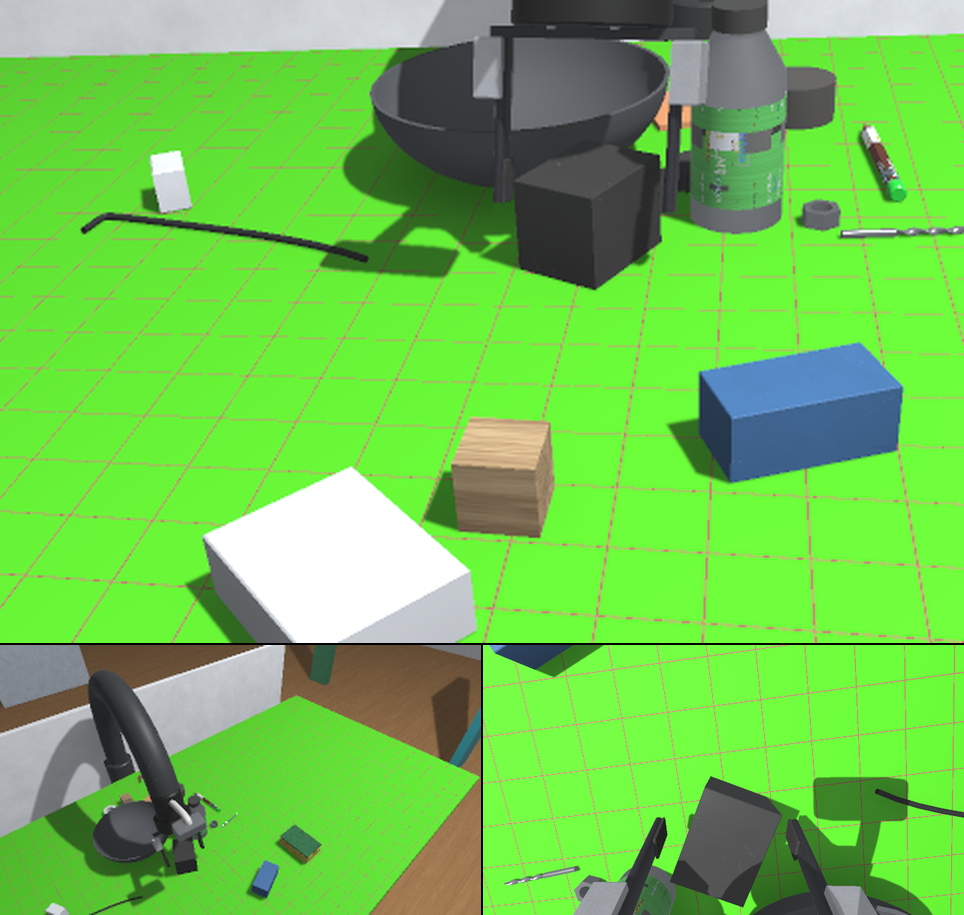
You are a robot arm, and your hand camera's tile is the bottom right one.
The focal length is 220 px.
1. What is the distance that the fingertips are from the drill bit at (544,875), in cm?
Approx. 17 cm.
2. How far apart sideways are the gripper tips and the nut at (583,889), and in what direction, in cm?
13 cm to the left.
